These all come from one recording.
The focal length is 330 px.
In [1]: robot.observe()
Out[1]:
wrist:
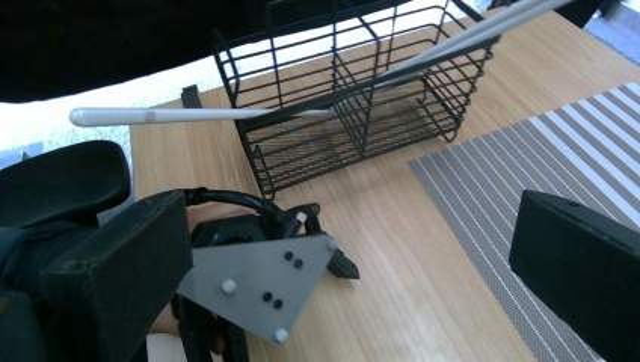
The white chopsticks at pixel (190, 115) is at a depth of 17.1 centimeters.
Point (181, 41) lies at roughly 106.9 centimeters from the camera.
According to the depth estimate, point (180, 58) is 111.4 centimeters from the camera.
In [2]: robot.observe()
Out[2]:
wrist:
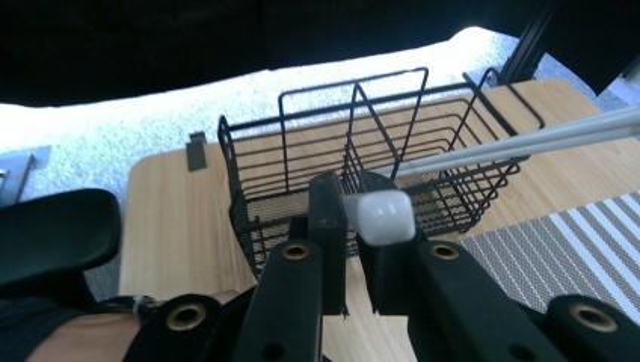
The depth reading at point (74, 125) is 130.9 centimeters.
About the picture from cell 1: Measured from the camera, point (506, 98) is 37.8 centimeters away.
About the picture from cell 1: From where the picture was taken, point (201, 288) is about 14.4 centimeters away.
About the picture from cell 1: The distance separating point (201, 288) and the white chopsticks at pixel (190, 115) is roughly 8.8 centimeters.
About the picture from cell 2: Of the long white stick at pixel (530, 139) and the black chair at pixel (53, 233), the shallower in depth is the long white stick.
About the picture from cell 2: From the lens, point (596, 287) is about 29.1 centimeters away.
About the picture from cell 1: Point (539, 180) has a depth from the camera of 31.6 centimeters.
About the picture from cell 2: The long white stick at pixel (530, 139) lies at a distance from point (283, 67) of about 108.2 centimeters.
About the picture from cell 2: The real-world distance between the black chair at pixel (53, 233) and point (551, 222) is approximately 48.8 centimeters.
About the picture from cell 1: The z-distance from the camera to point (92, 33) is 94.7 centimeters.
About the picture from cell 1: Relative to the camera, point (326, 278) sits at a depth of 27.6 centimeters.
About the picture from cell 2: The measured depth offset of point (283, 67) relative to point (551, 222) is 85.0 centimeters.
